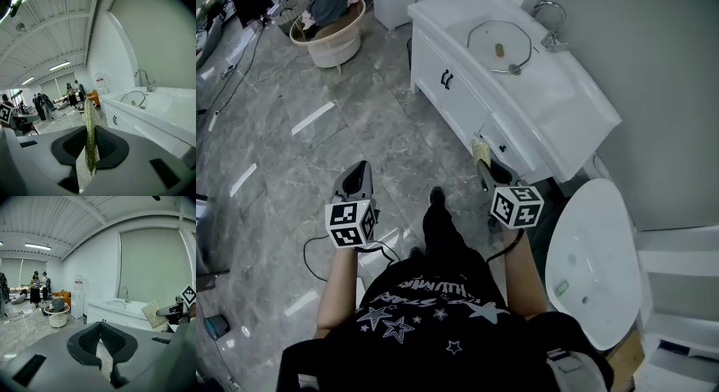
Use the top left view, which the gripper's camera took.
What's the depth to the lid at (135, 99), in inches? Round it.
28

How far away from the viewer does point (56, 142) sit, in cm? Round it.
4

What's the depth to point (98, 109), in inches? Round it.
93

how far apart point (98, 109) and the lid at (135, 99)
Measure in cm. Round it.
177

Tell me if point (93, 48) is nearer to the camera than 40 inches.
No

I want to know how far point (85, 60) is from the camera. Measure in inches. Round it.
128

